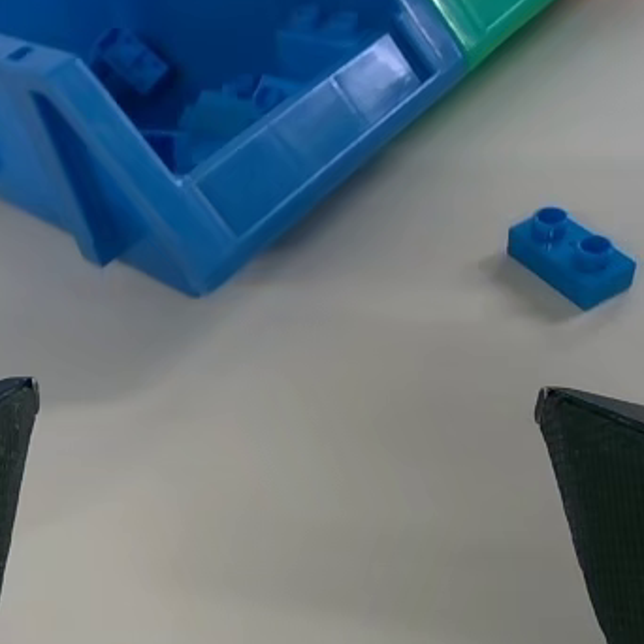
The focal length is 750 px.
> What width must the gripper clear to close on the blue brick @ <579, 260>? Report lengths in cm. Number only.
1.7
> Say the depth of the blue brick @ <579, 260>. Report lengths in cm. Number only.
20.0
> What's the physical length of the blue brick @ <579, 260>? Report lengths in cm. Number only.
3.3
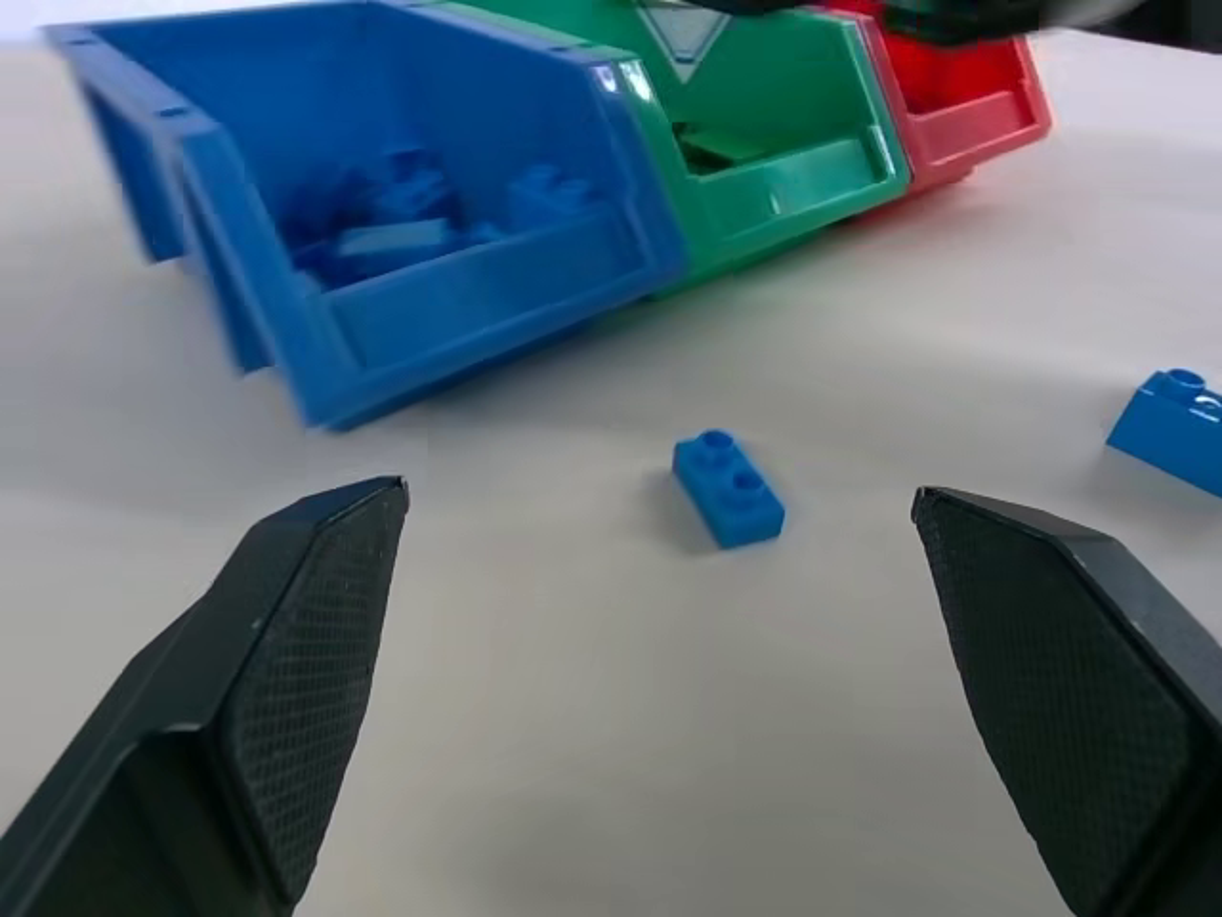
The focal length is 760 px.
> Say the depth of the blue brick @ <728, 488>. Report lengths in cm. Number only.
18.1
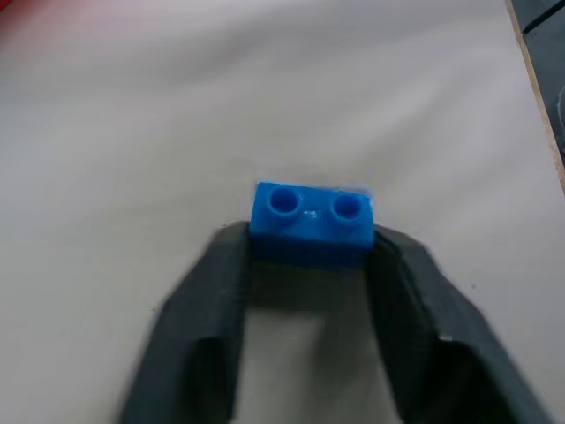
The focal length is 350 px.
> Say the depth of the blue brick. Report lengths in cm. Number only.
9.1
